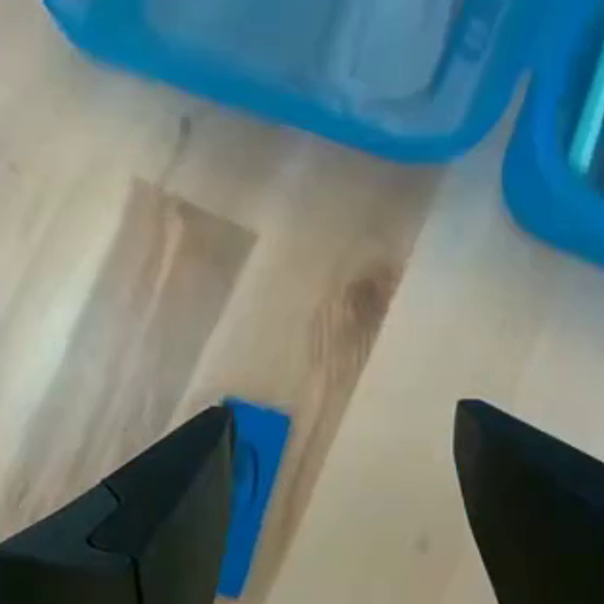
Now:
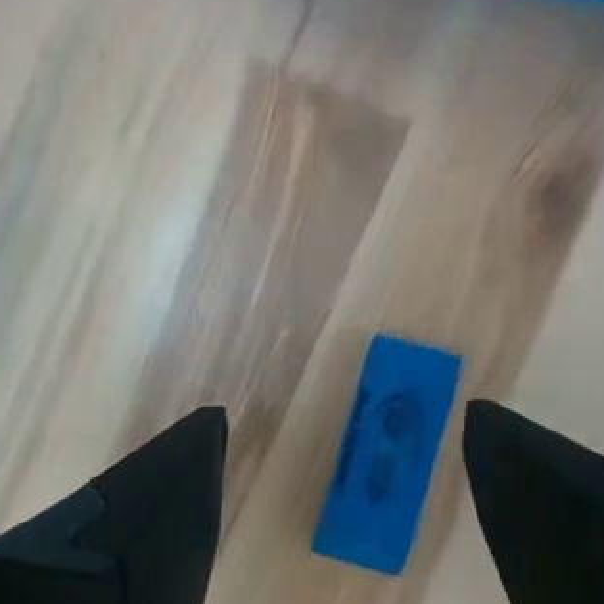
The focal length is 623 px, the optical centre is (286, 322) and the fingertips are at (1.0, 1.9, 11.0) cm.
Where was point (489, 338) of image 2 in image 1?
[314, 402]
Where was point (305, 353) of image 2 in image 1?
[169, 413]
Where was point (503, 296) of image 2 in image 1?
[325, 370]
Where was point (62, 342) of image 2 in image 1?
out of view
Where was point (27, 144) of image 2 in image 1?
out of view
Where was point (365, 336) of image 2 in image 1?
[217, 399]
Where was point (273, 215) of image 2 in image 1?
[146, 302]
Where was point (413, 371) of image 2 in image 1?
[252, 427]
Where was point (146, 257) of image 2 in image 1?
[38, 332]
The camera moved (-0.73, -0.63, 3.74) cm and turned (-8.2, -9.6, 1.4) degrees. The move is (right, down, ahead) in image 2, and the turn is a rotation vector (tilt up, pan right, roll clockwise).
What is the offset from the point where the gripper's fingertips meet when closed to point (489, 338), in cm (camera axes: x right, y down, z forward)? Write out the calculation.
Same point in image 1: (314, 402)
Lens distortion: small
Without the rotation = (314, 402) rotated by (8.2, 9.6, -1.4) degrees = (421, 311)
Parallax in x = 421 - 489 = -68 px
Pixels from centre = 421 - 286 = 135 px
Depth = (focal length * move right - pixels from centre * move ahead) / parallax = (623 * (-0.73) - 135 * 3.74) / (-68) = (-454.79 - 504.9) / (-68) = -959.69 / (-68) = 14.1 cm
Right of the camera = (x - centre x) * depth / focal length = (489 - 286) * 14.1 / 623 = 4.6 cm
Down from the camera = (y - centre y) * depth / focal length = (338 - 322) * 14.1 / 623 = 0.4 cm
From the fingertips = (right, down, depth) - fingertips = (4.6, 0.4, 14.1) - (1.0, 1.9, 11.0) = (3.6, -1.5, 3.1) cm
Between the fingers? no
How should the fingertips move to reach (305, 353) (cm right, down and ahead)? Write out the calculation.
Same point in image 1: (169, 413)
Lens distortion: small
Without the rotation = (169, 413) rotated by (8.2, 9.6, -1.4) degrees = (277, 324)
Parallax in y = 324 - 353 = -29 px
Pixels from centre = 324 - 322 = 2 px
Depth = (focal length * move down - pixels from centre * move ahead) / parallax = (623 * (-0.63) - 2 * 3.74) / (-29) = (-392.49 - 7.48) / (-29) = -399.97 / (-29) = 13.8 cm
Right of the camera = (x - centre x) * depth / focal length = (305 - 286) * 13.8 / 623 = 0.4 cm
Down from the camera = (y - centre y) * depth / focal length = (353 - 322) * 13.8 / 623 = 0.7 cm
From the fingertips = (right, down, depth) - fingertips = (0.4, 0.7, 13.8) - (1.0, 1.9, 11.0) = (-0.6, -1.2, 2.8) cm
Between the fingers? no
